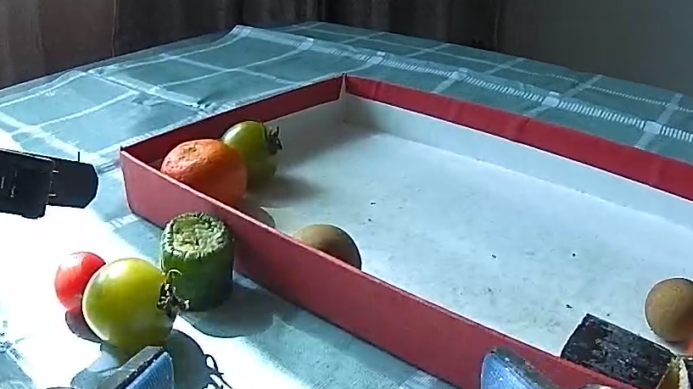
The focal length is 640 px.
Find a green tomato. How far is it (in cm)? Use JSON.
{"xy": [130, 305], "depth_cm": 21.5}
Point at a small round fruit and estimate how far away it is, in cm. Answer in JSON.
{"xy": [676, 305], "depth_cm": 21.8}
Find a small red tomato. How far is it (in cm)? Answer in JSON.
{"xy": [73, 275], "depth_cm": 23.7}
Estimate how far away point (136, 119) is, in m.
0.457
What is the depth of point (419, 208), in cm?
32.8
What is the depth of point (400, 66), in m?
0.587
